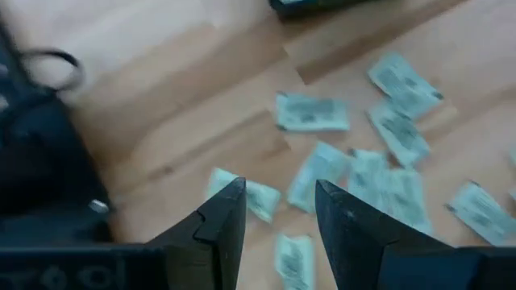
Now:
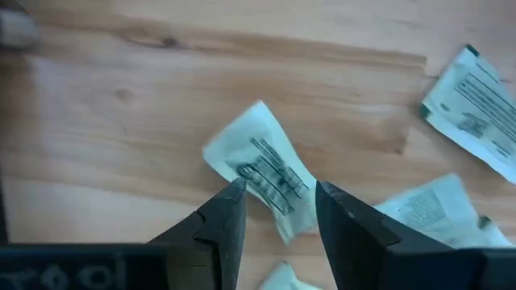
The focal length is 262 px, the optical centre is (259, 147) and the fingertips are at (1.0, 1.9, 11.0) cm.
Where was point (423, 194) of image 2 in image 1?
[313, 158]
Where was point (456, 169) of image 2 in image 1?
[318, 139]
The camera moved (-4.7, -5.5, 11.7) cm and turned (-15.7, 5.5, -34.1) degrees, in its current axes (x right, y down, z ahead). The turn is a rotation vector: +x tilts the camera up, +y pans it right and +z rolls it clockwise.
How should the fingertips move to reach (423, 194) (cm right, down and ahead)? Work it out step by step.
Match in image 1: (313, 158)
Lens distortion: small
Corrected for the turn = (313, 158) rotated by (15.7, -5.5, 34.1) degrees = (294, 111)
Shift in x = 294 - 423 = -129 px
Pixels from centre = 294 - 259 = 35 px
Depth = (focal length * move right - pixels from centre * move ahead) / shift = (262 * (-4.7) - 35 * 11.7) / (-129) = (-1231.4 - 409.5) / (-129) = -1640.9 / (-129) = 12.7 cm
Right of the camera = (x - centre x) * depth / focal length = (423 - 259) * 12.7 / 262 = 7.9 cm
Down from the camera = (y - centre y) * depth / focal length = (194 - 147) * 12.7 / 262 = 2.3 cm
From the fingertips = (right, down, depth) - fingertips = (7.9, 2.3, 12.7) - (1.0, 1.9, 11.0) = (6.9, 0.4, 1.7) cm
Between the fingers? no
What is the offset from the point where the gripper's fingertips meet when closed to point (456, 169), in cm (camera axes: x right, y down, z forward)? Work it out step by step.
Match in image 1: (318, 139)
Lens distortion: small
Corrected for the turn = (318, 139) rotated by (15.7, -5.5, 34.1) degrees = (310, 98)
Shift in x = 310 - 456 = -146 px
Pixels from centre = 310 - 259 = 51 px
Depth = (focal length * move right - pixels from centre * move ahead) / shift = (262 * (-4.7) - 51 * 11.7) / (-146) = (-1231.4 - 596.7) / (-146) = -1828.1 / (-146) = 12.5 cm
Right of the camera = (x - centre x) * depth / focal length = (456 - 259) * 12.5 / 262 = 9.4 cm
Down from the camera = (y - centre y) * depth / focal length = (169 - 147) * 12.5 / 262 = 1.0 cm
From the fingertips = (right, down, depth) - fingertips = (9.4, 1.0, 12.5) - (1.0, 1.9, 11.0) = (8.4, -0.9, 1.5) cm
Between the fingers? no
